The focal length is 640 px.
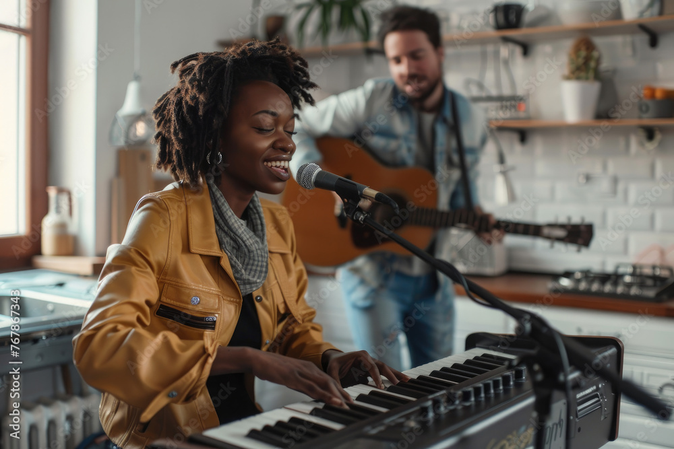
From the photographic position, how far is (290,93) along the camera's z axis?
1.65m

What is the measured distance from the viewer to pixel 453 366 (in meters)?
1.38

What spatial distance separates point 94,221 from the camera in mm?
3025

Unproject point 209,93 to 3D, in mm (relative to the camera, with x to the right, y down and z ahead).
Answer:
(-290, -300, 1458)

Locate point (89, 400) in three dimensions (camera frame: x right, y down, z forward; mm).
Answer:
(-897, 639, 2318)

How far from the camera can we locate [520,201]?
3566mm

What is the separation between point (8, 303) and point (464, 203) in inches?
74.5

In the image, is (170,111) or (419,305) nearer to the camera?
(170,111)

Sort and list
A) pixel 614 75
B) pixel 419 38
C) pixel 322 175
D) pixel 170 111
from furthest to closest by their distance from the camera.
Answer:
pixel 614 75, pixel 419 38, pixel 170 111, pixel 322 175

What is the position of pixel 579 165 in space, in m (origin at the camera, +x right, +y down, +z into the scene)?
(1.30, -0.32, 3.42)

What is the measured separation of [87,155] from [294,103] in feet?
5.58

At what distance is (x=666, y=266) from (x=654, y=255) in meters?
0.10

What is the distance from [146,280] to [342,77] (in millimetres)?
2981

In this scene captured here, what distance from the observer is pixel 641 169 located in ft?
10.7

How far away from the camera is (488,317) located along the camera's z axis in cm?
306

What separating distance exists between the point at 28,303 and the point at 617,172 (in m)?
2.85

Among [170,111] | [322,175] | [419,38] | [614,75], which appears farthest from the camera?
[614,75]

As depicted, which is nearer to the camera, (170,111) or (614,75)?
(170,111)

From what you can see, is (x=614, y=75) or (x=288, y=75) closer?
(x=288, y=75)

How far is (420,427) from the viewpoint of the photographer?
1004 millimetres

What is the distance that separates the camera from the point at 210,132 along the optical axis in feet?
4.86

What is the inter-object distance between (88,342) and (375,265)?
165 cm

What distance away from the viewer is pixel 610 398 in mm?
1403
